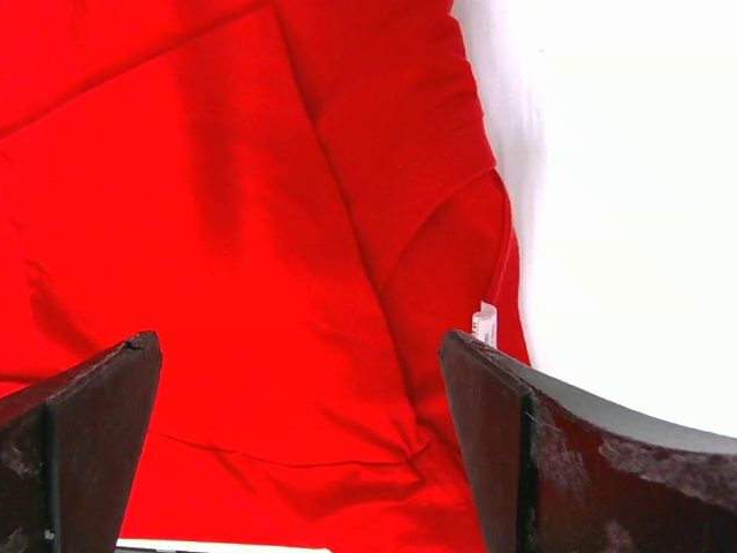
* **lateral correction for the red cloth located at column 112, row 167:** left
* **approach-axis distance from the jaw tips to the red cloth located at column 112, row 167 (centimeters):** 10.6
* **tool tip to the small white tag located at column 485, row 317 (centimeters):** 11.0
